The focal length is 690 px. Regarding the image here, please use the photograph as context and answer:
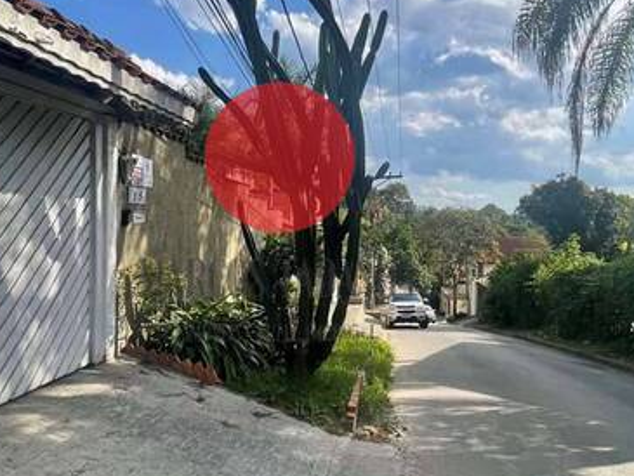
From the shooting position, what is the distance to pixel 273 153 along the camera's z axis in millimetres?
7875

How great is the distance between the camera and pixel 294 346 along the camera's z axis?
795 centimetres

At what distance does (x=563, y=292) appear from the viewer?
20.3 meters

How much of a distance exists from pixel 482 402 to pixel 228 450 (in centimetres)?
466

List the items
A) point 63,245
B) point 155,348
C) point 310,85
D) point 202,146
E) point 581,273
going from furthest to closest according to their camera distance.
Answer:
1. point 581,273
2. point 202,146
3. point 310,85
4. point 155,348
5. point 63,245

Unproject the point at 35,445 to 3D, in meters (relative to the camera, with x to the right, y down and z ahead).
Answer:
(-1.91, 1.41, 4.58)

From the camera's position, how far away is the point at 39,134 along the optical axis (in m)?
5.91

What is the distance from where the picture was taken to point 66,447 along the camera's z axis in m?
4.65

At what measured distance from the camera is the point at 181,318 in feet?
26.0

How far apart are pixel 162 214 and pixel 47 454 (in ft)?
16.0

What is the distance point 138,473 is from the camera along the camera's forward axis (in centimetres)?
451

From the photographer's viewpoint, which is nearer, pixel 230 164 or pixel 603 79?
pixel 230 164

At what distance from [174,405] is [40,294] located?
5.02ft

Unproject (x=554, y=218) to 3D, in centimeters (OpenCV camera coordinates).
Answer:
(1931, -167, 5705)

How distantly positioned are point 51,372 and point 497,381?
7.20 m

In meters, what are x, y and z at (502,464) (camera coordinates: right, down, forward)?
(1.59, 1.95, 6.04)

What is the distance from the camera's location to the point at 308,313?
313 inches

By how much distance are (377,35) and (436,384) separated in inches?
211

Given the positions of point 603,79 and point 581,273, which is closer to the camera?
point 603,79

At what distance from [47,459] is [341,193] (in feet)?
15.3

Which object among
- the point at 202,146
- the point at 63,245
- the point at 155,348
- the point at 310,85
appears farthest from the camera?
the point at 202,146

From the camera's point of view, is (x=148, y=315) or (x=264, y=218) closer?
(x=148, y=315)

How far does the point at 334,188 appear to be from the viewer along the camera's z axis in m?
8.13
